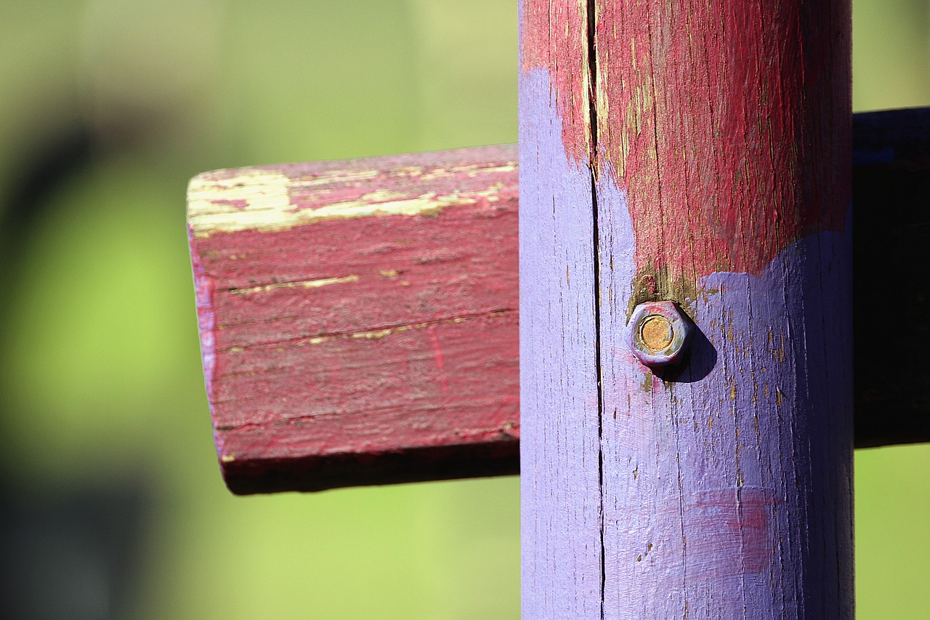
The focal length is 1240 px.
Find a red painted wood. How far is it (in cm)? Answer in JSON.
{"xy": [359, 317], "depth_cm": 40.9}
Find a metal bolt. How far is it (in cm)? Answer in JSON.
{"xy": [658, 333], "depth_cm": 32.9}
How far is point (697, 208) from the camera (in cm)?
33.1
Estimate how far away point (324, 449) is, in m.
0.409
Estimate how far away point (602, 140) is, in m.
0.337
